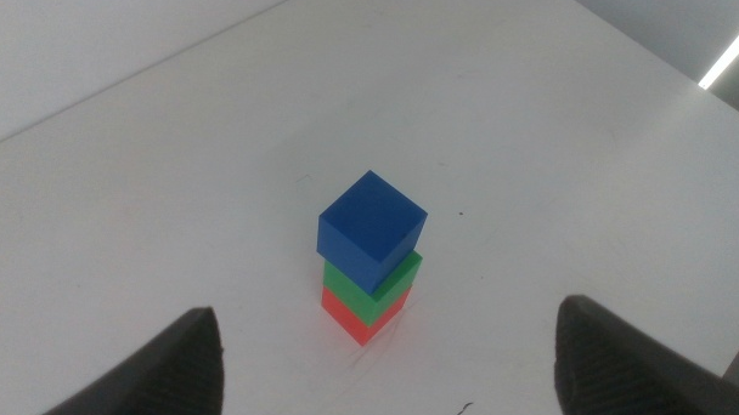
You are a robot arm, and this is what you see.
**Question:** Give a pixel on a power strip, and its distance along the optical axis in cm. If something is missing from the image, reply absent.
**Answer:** absent

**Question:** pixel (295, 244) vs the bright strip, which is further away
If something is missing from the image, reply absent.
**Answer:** bright strip

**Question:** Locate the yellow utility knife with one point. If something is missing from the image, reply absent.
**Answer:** absent

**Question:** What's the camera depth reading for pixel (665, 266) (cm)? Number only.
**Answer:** 52.0

